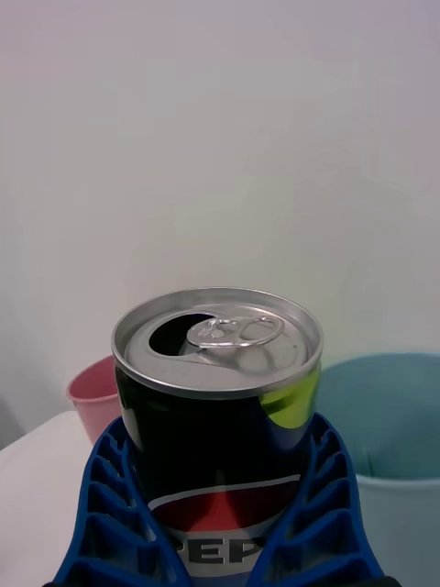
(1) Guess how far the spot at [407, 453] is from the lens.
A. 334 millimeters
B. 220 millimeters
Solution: A. 334 millimeters
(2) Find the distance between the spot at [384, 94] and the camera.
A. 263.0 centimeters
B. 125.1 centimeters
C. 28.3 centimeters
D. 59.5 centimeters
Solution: C. 28.3 centimeters
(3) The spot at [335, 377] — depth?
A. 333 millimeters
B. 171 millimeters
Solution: A. 333 millimeters
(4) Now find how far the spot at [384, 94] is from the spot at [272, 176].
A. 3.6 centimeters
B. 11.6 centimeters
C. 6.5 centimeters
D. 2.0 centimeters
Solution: B. 11.6 centimeters
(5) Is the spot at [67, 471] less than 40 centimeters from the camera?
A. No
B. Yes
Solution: A. No
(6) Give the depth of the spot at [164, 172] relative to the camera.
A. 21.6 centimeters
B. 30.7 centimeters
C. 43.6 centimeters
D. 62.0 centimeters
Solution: C. 43.6 centimeters
